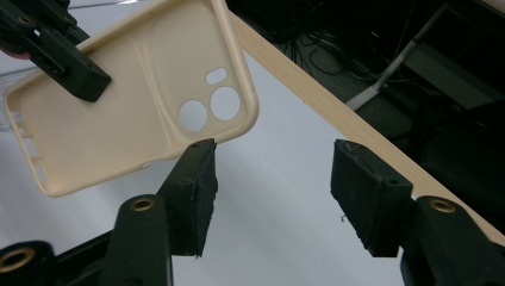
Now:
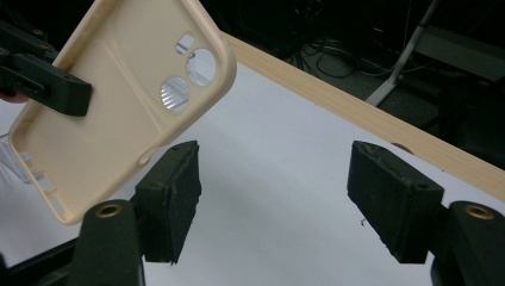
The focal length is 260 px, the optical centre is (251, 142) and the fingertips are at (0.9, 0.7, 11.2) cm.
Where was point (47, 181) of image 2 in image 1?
[34, 146]
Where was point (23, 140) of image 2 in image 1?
[17, 99]
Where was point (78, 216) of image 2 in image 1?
[62, 191]
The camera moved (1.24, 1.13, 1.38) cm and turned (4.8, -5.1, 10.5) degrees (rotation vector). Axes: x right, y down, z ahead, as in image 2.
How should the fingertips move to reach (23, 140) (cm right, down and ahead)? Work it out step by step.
In image 1: (17, 99)
Lens distortion: small
Without the rotation = (17, 99) rotated by (-4.8, 5.1, -10.5) degrees = (55, 161)
Parallax in x = 55 - 23 = 32 px
Pixels from centre = 55 - 251 = -196 px
Depth = (focal length * move right - pixels from centre * move ahead) / parallax = (260 * 1.24 - (-196) * 1.38) / 32 = (322.4 - (-270.48)) / 32 = 592.88 / 32 = 18.5 cm
Right of the camera ≈ -16.5 cm
Down from the camera ≈ -0.2 cm
Offset = (right, down, depth) - fingertips = (-16.5, -0.2, 18.5) - (0.9, 0.7, 11.2) = (-17.4, -0.9, 7.3) cm
Between the fingers? no
